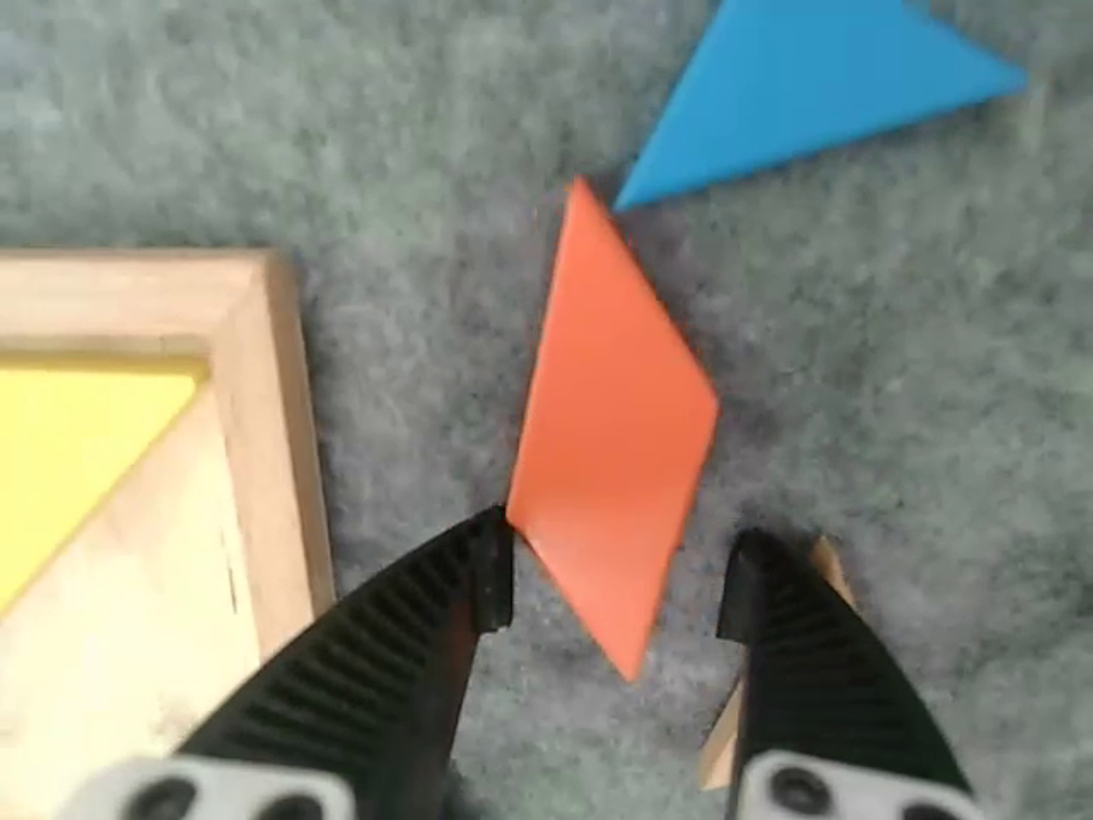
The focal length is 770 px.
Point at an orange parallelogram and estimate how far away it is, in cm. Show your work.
Location: (612, 426)
Endpoints: (526, 413), (708, 449)
Apparent size = sqrt((708 - 526)^2 + (449 - 413)^2) = 186 px
True size ≈ 2.6 cm
Distance from the camera = focal length * true size / apparent size = 770 * 2.6 / 186 = 10.8 cm
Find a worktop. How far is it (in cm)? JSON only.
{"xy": [890, 344], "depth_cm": 10.8}
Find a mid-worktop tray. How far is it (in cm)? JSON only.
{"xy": [275, 426], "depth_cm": 10.8}
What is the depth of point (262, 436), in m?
0.11
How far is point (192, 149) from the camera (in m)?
0.11
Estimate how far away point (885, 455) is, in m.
0.11
